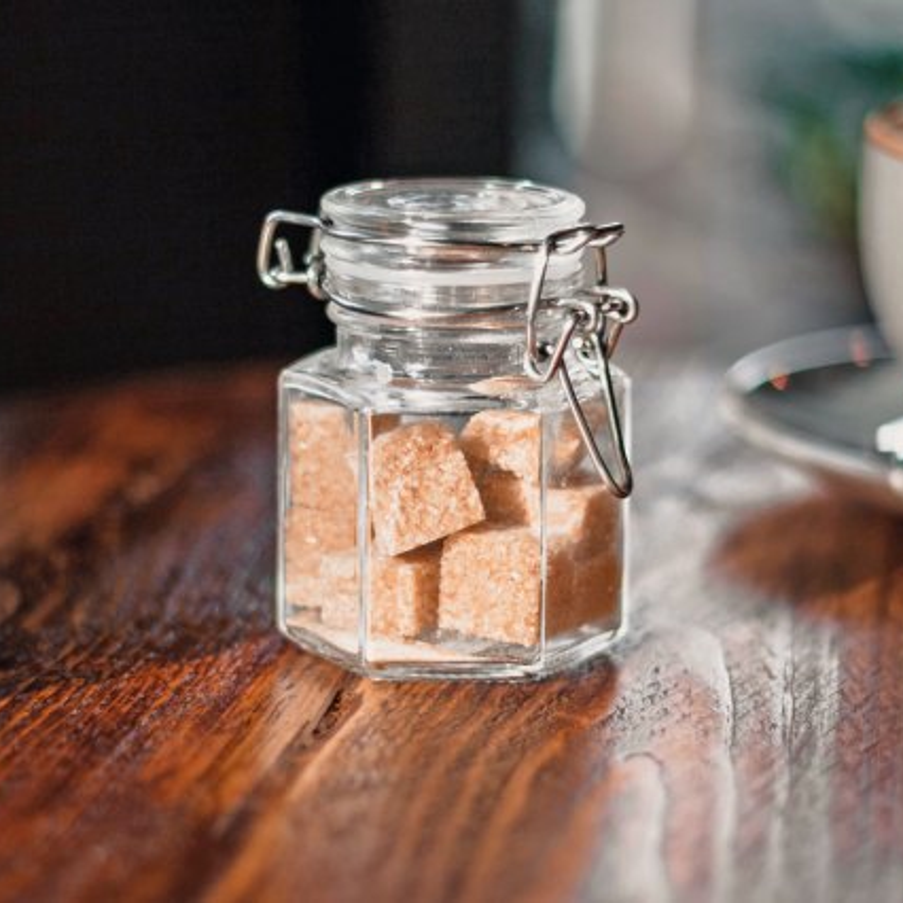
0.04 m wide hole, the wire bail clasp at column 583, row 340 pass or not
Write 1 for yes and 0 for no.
1

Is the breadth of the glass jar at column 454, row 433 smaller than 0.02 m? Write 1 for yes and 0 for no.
0

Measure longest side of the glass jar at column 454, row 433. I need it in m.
0.073 m.

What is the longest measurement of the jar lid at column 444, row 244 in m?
0.038 m.

